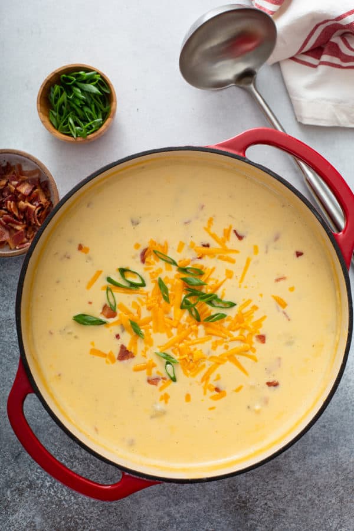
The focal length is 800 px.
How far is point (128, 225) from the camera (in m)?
0.650
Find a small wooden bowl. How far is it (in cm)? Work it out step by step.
Location: (46, 104)
Endpoints: (41, 85), (110, 124)
Span in pixels = √((110 - 41)² + (124 - 85)²) = 79 px
Real span ≈ 6.9 cm
Depth = focal length · real span / span in pixels = 800 · 6.9 / 79 = 69.9 cm
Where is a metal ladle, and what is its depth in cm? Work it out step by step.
Location: (238, 66)
Endpoints: (206, 13), (342, 227)
Span in pixels = √((342 - 206)² + (227 - 13)²) = 254 px
Real span ≈ 22.1 cm
Depth = focal length · real span / span in pixels = 800 · 22.1 / 254 = 69.6 cm
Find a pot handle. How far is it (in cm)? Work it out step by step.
Location: (51, 461)
Endpoints: (7, 403), (116, 500)
Span in pixels = √((116 - 7)² + (500 - 403)²) = 146 px
Real span ≈ 11.6 cm
Depth = focal length · real span / span in pixels = 800 · 11.6 / 146 = 63.6 cm
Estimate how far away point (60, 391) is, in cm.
65.6
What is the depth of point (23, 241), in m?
0.692
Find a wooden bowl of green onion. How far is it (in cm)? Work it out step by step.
Location: (76, 103)
Endpoints: (37, 96), (115, 110)
Span in pixels = √((115 - 37)² + (110 - 96)²) = 79 px
Real span ≈ 6.9 cm
Depth = focal length · real span / span in pixels = 800 · 6.9 / 79 = 69.9 cm
